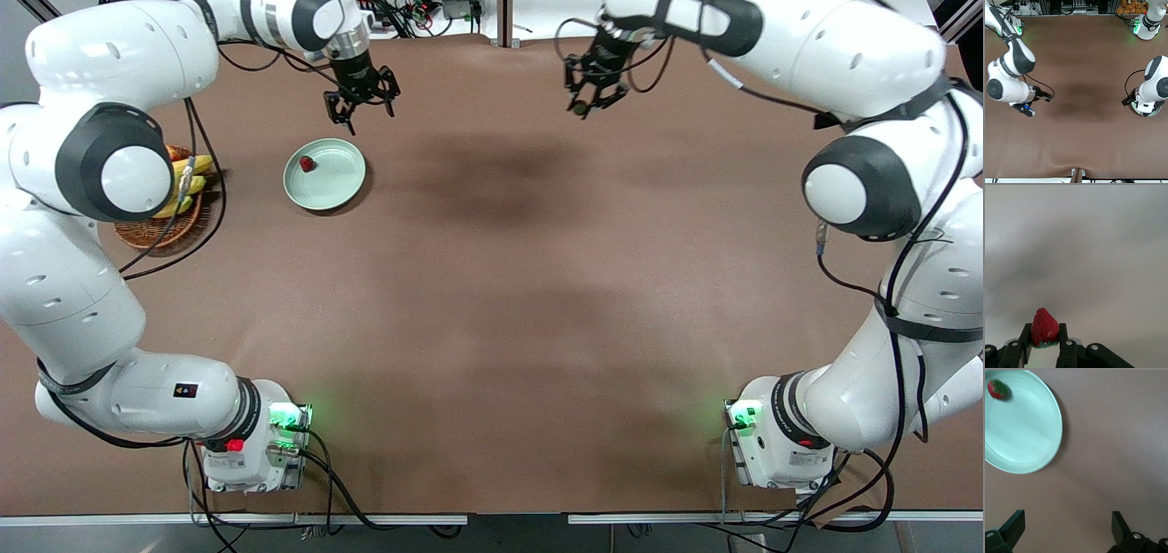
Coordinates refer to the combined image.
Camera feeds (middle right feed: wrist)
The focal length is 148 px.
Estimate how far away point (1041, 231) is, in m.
0.31
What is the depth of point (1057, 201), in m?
0.28
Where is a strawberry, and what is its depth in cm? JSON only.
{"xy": [1044, 326], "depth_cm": 13.7}
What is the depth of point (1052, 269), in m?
0.35
